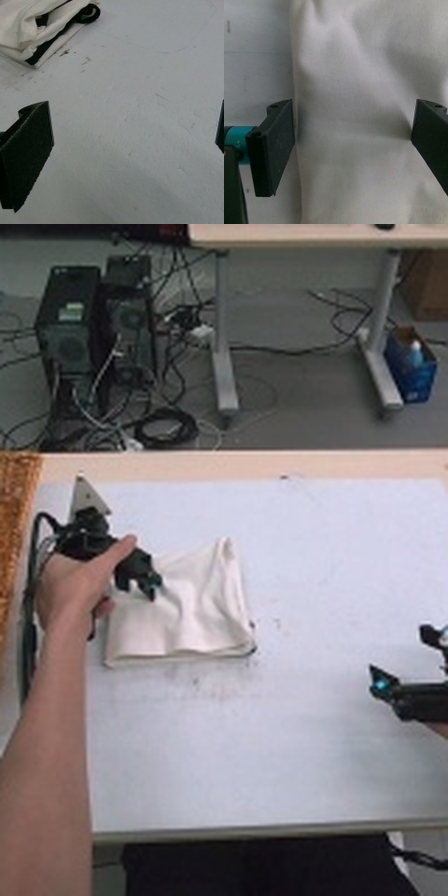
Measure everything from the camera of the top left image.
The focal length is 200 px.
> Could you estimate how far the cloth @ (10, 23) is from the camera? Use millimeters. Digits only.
240
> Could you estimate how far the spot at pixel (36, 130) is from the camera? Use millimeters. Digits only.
85
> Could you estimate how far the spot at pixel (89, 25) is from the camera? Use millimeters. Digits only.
287
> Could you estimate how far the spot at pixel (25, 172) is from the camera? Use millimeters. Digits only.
75
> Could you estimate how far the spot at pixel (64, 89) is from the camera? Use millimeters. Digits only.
205
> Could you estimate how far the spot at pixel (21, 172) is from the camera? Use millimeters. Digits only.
73
